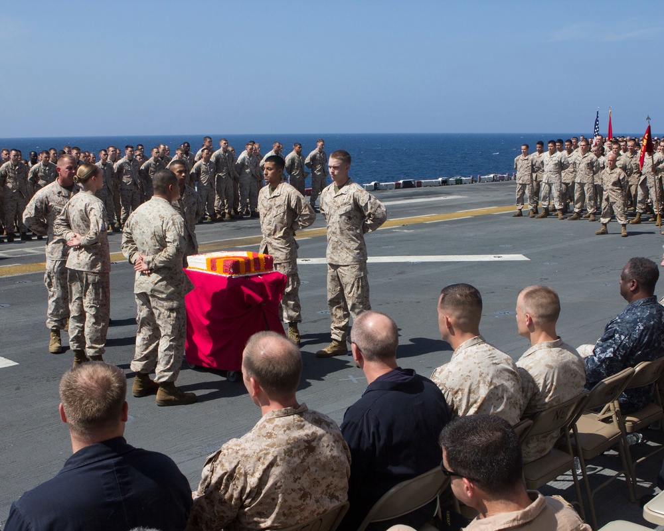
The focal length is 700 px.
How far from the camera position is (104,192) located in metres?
17.5

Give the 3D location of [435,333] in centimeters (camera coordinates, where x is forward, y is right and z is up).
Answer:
(806, 118, -78)

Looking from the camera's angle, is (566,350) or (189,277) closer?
(566,350)

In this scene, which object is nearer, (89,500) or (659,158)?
(89,500)

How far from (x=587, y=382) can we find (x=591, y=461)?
0.60 metres

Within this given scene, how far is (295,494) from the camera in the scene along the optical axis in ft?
9.35

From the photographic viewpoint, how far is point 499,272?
11.4m

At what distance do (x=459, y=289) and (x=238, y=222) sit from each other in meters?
15.6

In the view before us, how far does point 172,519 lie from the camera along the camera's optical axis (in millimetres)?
2684

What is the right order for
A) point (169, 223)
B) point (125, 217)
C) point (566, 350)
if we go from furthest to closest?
point (125, 217) > point (169, 223) > point (566, 350)

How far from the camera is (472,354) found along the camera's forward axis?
3713 millimetres

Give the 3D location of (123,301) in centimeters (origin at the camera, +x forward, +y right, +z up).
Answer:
(966, -286, -50)

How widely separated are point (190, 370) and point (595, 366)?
12.7 ft

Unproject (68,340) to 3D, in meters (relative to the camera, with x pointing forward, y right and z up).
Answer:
(7.54, -2.82, -0.80)

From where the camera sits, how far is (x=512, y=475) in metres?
2.32

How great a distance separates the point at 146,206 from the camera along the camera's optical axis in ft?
19.3

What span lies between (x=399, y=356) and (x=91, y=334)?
9.85 ft

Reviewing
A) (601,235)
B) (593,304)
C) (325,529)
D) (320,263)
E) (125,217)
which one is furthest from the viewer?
(125,217)

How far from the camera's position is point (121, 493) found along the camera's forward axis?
2.54 metres

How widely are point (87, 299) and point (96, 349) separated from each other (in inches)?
18.9

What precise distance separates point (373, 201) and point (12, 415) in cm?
382

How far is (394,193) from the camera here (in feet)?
88.2

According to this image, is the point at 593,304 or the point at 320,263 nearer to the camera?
the point at 593,304
